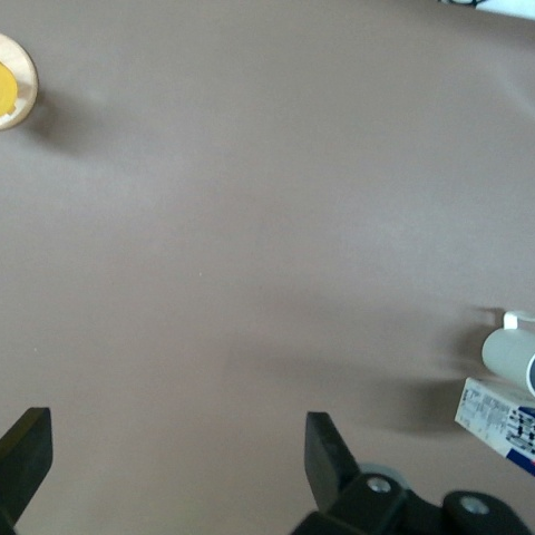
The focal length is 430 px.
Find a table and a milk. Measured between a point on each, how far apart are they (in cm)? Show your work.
Table: pixel (180, 440), depth ≈ 65.8 cm
Milk: pixel (515, 430), depth ≈ 54.7 cm
Gap in the image plane ≈ 43.9 cm
Depth gap = 65.8 - 54.7 = 11.1 cm
Straight-line distance = √(gap in the image plane² + depth gap²) = √(43.9² + 11.1²) = 45.3 cm
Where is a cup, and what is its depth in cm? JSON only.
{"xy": [519, 357], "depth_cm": 57.1}
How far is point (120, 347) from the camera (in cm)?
64.2
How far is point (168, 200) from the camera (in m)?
0.62
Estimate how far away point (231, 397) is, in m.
0.65
